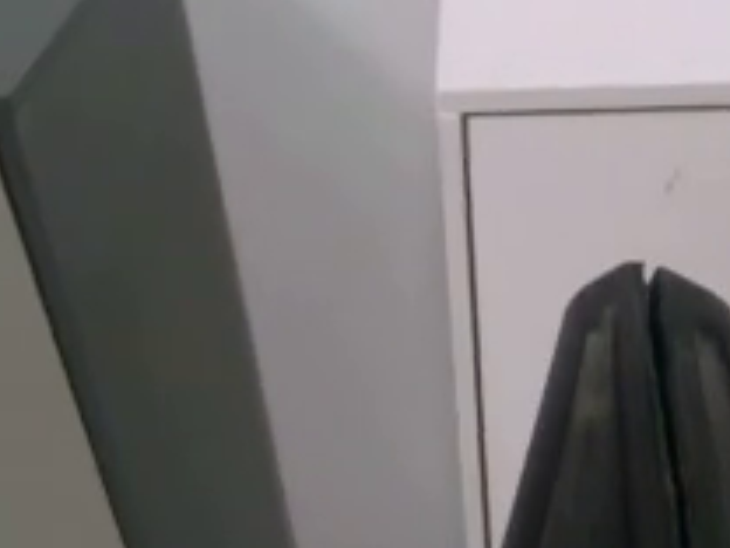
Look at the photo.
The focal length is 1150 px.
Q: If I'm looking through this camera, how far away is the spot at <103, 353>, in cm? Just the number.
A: 58
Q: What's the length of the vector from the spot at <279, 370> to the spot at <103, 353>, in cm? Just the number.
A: 33
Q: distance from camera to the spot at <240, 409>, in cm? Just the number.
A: 84
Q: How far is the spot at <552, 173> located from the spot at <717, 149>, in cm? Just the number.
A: 7
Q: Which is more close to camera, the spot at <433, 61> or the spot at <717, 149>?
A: spot at <717, 149>
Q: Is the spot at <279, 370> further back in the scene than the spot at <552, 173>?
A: yes
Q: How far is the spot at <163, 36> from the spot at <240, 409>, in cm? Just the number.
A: 27
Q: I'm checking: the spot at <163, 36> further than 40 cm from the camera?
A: yes
